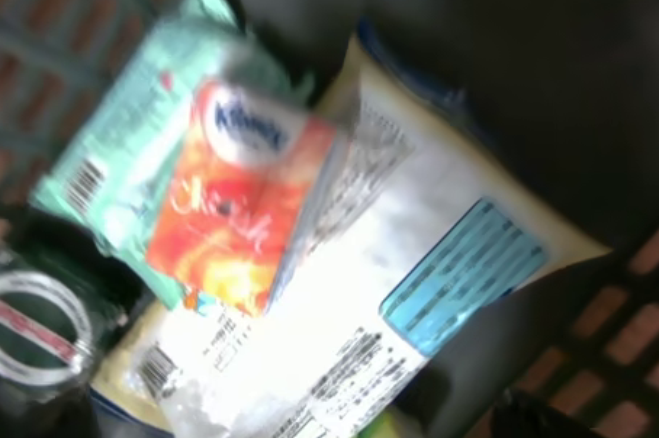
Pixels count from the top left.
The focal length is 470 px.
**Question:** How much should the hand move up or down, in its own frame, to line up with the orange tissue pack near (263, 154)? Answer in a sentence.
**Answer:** Move 1.3 inches up.

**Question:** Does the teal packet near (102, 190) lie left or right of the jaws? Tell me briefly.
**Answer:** Left, I think.

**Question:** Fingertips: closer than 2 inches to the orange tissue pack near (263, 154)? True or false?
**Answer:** False.

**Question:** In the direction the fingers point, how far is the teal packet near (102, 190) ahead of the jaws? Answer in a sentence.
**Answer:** It's 4.7 inches.

